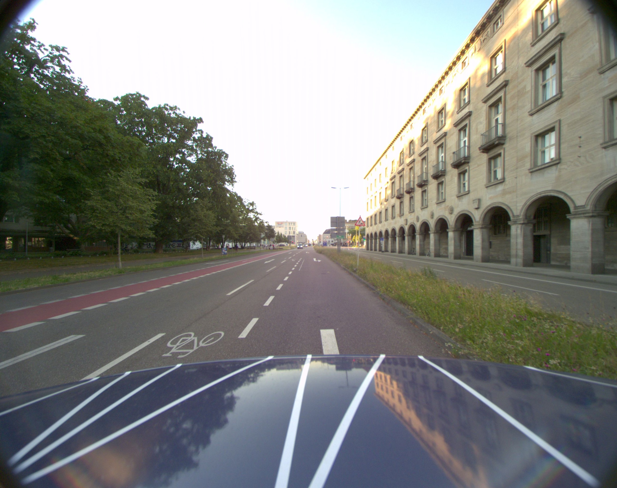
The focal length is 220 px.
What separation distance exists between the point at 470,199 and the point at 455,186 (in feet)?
9.02

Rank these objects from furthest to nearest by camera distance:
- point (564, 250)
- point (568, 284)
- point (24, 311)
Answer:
point (564, 250)
point (568, 284)
point (24, 311)

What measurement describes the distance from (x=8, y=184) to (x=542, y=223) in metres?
32.5

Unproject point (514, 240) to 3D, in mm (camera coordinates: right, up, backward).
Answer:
(14839, 457, -15677)

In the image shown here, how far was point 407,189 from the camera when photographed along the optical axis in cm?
3227

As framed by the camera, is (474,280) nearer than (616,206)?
Yes

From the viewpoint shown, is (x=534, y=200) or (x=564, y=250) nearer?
(x=534, y=200)

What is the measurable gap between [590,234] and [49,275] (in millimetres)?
29760

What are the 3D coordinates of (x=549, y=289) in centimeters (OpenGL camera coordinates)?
(952, -172, -861)

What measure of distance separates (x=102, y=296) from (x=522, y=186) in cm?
2403

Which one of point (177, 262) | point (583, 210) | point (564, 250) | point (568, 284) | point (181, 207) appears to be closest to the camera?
point (568, 284)

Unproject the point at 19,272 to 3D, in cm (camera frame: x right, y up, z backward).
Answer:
(-1650, -148, -1232)

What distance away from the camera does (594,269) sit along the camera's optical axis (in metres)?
11.4

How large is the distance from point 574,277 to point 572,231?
2743mm

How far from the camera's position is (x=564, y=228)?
15.6 metres

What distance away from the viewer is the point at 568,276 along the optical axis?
11508mm

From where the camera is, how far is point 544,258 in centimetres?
1749

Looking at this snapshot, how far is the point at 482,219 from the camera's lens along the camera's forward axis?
733 inches

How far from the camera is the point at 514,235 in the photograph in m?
15.7

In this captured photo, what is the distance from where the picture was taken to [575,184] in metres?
12.0

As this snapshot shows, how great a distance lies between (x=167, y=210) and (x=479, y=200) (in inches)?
1200

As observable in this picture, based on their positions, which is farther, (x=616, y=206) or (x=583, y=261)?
(x=616, y=206)

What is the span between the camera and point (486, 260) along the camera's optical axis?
61.2 ft
